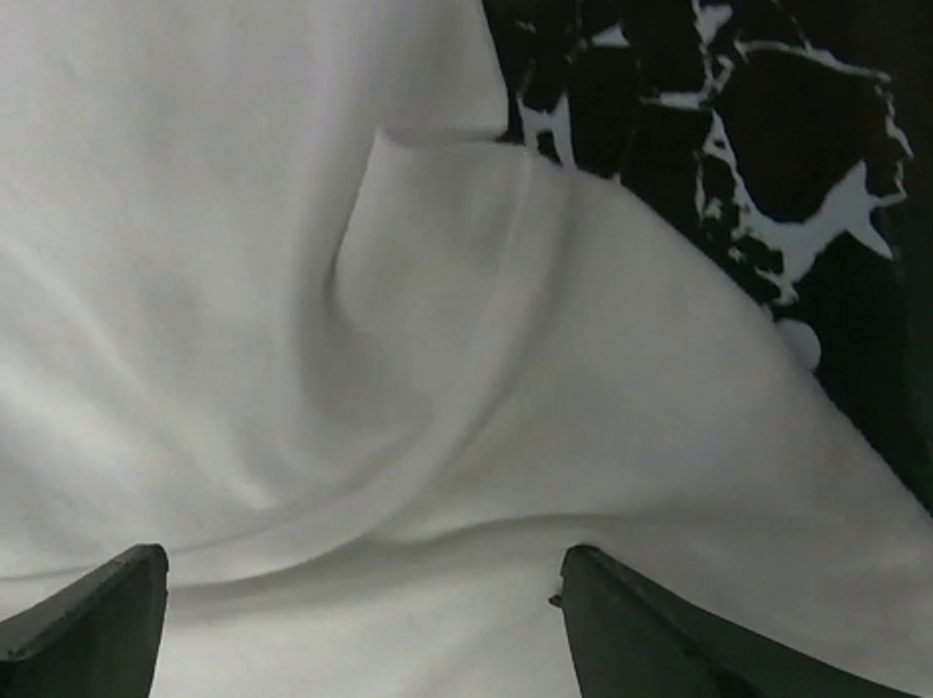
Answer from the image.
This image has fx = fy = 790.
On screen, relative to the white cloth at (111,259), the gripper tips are lower.
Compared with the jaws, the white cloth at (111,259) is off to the left.
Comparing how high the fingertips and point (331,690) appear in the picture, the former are higher.
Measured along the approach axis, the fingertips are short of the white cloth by 4.8 cm.
